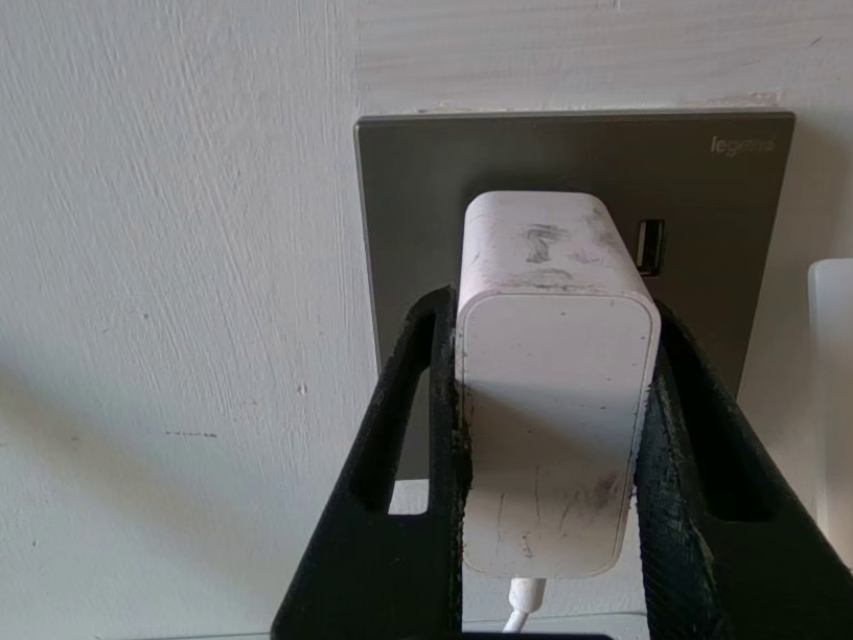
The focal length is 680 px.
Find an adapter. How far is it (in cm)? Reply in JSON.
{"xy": [556, 375], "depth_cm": 10.4}
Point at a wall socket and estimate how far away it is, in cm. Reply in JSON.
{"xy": [712, 229], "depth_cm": 14.3}
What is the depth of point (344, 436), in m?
0.175
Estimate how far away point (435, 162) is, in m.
0.134
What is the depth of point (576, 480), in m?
0.114
